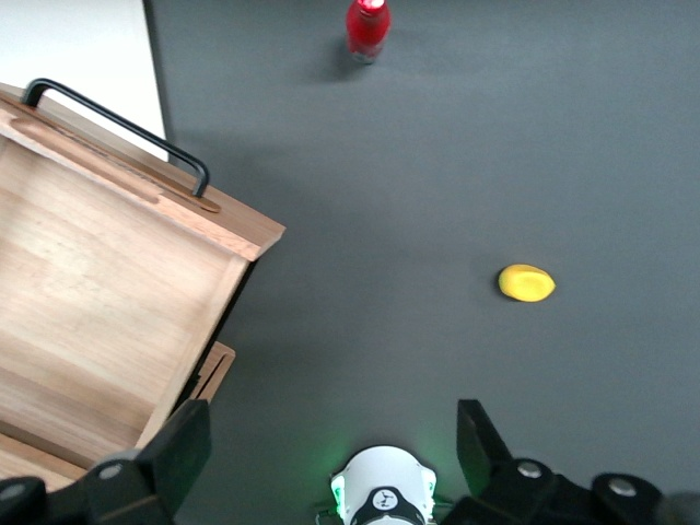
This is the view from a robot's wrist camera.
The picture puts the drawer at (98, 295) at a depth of 0.458 m.
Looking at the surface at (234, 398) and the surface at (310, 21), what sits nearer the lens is the surface at (310, 21).
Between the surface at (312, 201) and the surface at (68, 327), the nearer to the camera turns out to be the surface at (68, 327).
